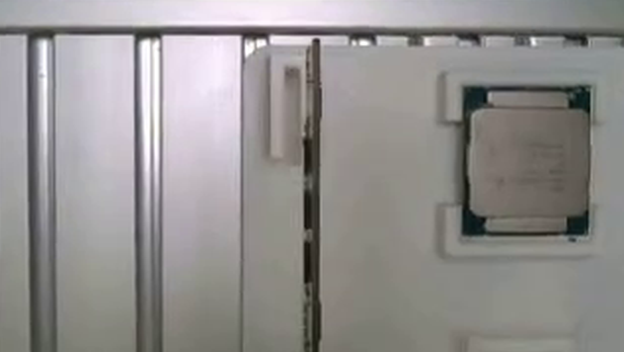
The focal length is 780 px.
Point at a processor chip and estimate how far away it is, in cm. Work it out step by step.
Location: (528, 137)
Endpoints: (526, 89), (526, 234)
Apparent span = 234 - 89 = 145 px
Physical span ≈ 5.0 cm
Depth = focal length · physical span / apparent span = 780 · 5.0 / 145 = 26.9 cm
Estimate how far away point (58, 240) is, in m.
0.287
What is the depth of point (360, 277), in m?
0.283
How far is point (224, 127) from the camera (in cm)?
28.7
